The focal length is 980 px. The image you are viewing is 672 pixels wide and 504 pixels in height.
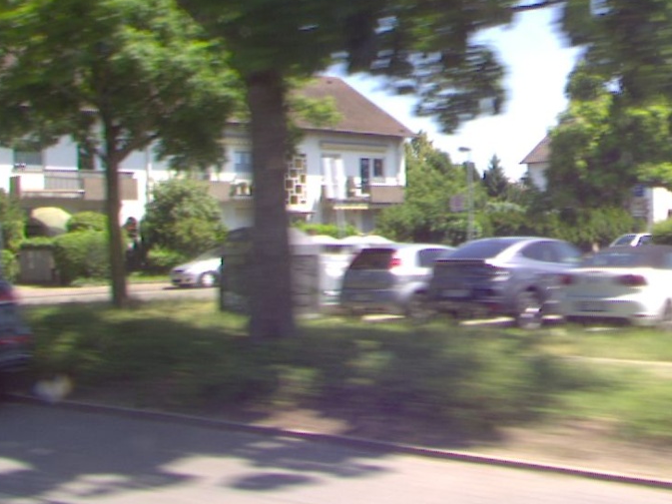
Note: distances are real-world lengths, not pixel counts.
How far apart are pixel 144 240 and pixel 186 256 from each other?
2286 millimetres

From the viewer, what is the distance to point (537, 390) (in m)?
7.42

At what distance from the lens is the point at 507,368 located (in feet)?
24.5

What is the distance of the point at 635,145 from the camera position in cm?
3364

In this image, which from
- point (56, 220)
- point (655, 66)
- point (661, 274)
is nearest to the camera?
point (655, 66)

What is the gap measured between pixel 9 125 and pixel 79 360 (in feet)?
50.4

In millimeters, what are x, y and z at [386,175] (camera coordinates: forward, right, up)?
(54440, 2896, 4043)

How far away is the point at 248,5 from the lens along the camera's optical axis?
27.6 feet

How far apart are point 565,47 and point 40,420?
6.61m

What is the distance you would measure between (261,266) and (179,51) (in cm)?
1096

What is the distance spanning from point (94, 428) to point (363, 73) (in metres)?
4.27

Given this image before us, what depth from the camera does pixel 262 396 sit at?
832 centimetres

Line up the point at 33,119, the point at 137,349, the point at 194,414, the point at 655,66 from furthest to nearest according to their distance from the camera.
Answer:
the point at 33,119 → the point at 655,66 → the point at 137,349 → the point at 194,414

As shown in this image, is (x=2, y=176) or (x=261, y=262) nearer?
(x=261, y=262)

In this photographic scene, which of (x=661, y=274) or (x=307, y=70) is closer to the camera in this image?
(x=307, y=70)

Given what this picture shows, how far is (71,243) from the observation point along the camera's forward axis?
3658cm

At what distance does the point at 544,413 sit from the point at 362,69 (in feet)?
14.0

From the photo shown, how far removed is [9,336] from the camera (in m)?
9.54

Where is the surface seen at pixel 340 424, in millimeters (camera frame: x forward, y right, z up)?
(7691, 64, -1269)

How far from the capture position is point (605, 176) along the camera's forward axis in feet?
97.0

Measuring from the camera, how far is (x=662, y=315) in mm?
13719

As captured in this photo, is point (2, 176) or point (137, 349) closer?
point (137, 349)

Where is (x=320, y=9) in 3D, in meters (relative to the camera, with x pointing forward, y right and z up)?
(8.40, -0.10, 1.95)
